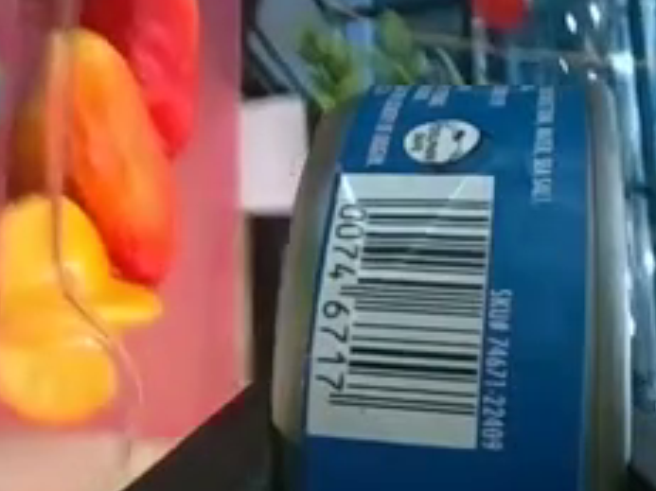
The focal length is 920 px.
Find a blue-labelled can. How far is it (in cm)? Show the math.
Location: (452, 381)
Endpoints: (272, 401), (627, 423)
Size in pixels = √((627 − 272)² + (423 − 401)²) = 356 px
True size ≈ 3.3 cm
Distance from the camera = focal length × true size / size in pixels = 920 × 3.3 / 356 = 8.5 cm
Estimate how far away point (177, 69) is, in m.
0.393
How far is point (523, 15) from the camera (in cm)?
478.3
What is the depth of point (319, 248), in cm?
9.2
